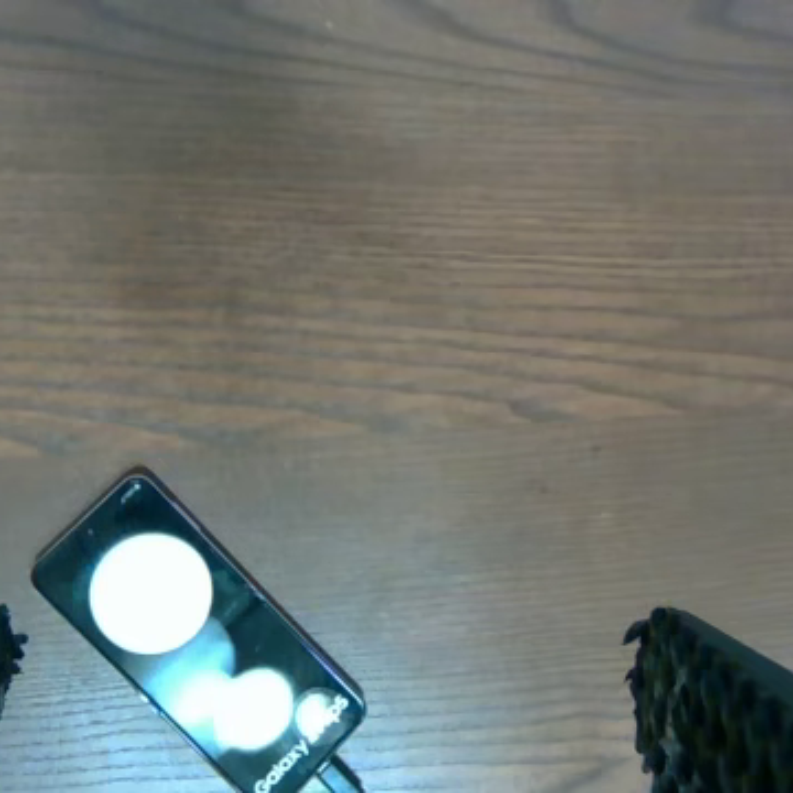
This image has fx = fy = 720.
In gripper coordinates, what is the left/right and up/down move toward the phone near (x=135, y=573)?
3.5 in left and 5.9 in down
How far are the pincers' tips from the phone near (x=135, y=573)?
roughly 10.2 in
